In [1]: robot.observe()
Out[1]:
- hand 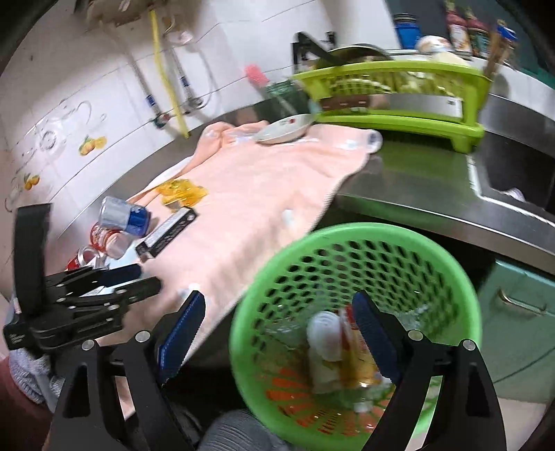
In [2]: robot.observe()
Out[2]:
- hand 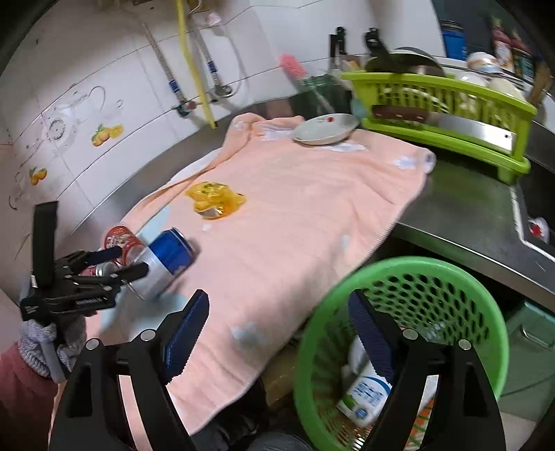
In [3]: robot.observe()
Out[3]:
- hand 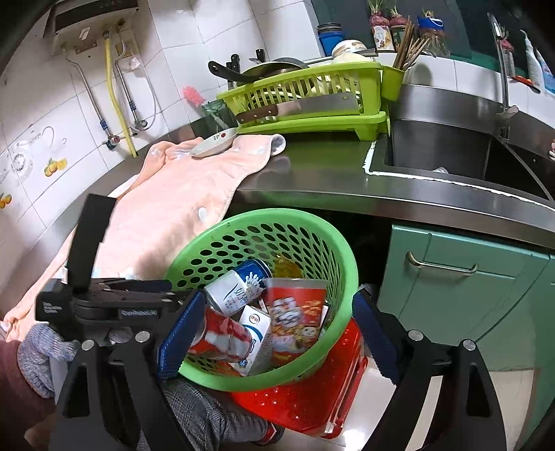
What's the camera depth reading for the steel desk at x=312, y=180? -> Roughly 330 millimetres from the viewpoint.
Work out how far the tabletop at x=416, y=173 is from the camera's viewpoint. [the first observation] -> I'd say 277 millimetres.
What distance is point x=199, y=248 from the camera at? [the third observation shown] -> The camera is 341 millimetres from point x=199, y=248.
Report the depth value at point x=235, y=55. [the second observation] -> Maybe 534 millimetres.
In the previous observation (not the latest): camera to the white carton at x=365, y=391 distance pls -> The camera is 232 millimetres from the white carton at x=365, y=391.
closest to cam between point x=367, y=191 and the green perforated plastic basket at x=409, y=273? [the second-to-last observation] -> The green perforated plastic basket at x=409, y=273 is closer.
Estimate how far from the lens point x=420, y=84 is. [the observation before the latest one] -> Its depth is about 242 millimetres.
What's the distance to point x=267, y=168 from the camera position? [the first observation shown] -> About 410 millimetres.
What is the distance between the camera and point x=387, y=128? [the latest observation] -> Around 397 millimetres.
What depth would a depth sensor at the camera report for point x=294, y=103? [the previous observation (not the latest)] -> 577 millimetres from the camera.
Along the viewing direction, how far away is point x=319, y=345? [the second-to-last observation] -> I'd say 228 millimetres.
